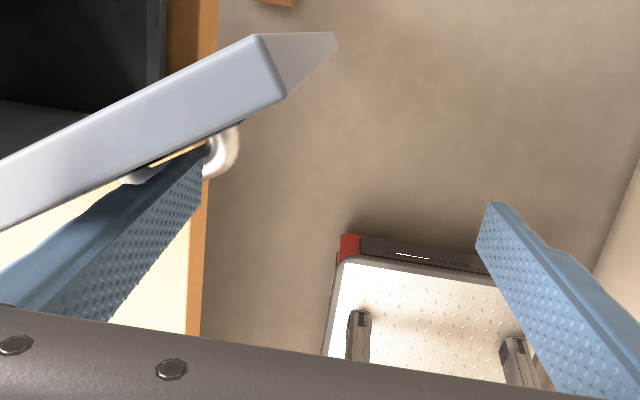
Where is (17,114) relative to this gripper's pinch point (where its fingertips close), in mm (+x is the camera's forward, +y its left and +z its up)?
(189, 274, 76)

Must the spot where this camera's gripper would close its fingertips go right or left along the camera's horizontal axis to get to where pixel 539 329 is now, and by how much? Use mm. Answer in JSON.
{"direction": "right", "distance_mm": 59}

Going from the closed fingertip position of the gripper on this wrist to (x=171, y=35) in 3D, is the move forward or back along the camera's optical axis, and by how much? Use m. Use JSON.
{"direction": "forward", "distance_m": 0.208}

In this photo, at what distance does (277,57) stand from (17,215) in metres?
0.080

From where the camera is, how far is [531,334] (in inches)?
5.84

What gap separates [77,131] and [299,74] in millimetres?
60

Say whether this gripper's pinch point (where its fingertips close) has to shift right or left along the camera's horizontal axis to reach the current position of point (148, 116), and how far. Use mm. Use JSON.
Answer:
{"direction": "left", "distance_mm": 51}

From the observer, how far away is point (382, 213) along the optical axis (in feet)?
4.038

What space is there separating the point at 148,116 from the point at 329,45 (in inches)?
8.00

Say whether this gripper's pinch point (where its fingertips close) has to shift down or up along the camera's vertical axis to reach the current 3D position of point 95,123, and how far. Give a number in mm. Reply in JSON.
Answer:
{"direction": "up", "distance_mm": 20}

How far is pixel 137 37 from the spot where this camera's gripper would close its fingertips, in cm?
30.0

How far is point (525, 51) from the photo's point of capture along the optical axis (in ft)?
3.487

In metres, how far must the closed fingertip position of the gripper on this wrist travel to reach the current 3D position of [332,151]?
0.982

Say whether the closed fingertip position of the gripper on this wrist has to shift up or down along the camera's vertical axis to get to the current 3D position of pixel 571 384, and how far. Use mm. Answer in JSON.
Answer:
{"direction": "down", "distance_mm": 49}

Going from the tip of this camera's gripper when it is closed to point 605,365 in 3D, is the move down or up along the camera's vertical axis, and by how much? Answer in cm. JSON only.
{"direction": "down", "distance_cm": 3.9}

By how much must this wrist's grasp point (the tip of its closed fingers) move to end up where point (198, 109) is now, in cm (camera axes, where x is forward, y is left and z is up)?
(-10.1, 3.8, 2.2)

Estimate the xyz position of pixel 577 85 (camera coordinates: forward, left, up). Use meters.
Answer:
(1.080, -0.610, 0.271)

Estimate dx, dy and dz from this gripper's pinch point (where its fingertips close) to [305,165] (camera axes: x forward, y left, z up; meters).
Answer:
(0.993, 0.048, 0.092)

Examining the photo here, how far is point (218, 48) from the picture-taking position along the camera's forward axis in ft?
3.656

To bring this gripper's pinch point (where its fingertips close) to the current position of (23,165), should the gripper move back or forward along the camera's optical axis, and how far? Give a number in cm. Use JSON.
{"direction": "back", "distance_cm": 9.3}
